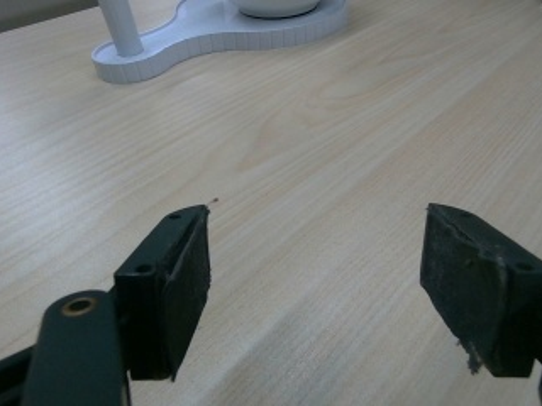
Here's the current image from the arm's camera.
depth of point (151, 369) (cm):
7.2
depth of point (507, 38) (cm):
29.7
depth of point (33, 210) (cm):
18.6
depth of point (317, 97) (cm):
24.7
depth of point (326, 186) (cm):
18.3
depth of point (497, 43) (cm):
29.1
